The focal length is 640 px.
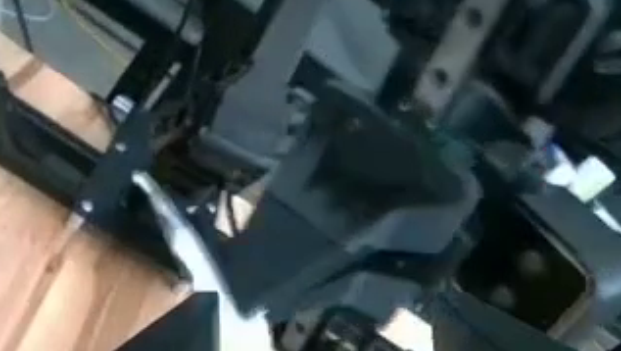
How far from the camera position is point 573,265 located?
206mm

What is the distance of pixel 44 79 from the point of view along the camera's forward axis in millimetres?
633

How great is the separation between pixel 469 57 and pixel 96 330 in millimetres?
363

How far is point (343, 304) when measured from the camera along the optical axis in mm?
209

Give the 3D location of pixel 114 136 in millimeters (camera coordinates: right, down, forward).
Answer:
(-188, -37, 602)

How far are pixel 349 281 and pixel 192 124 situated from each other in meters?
0.313

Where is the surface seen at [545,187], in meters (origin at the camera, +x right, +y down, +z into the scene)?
(0.081, 0.004, 0.225)

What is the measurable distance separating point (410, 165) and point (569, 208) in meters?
0.065

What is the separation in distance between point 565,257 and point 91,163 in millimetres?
443

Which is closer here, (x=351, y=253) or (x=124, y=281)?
(x=351, y=253)

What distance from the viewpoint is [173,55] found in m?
0.784

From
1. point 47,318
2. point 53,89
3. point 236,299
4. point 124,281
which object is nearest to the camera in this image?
point 236,299

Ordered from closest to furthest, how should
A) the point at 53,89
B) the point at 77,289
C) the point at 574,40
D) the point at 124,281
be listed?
the point at 574,40 → the point at 77,289 → the point at 124,281 → the point at 53,89

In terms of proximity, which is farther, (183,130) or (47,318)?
(183,130)

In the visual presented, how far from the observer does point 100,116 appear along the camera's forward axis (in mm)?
653

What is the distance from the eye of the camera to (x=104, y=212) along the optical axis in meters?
0.520

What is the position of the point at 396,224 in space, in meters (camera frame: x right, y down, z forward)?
(0.025, 0.015, 0.191)

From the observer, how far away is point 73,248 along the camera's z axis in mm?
496

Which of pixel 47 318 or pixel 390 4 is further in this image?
pixel 47 318

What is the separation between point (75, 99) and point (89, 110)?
0.72 inches

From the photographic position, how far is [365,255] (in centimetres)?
18.6

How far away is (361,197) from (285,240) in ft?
0.102

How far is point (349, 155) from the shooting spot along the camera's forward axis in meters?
0.201
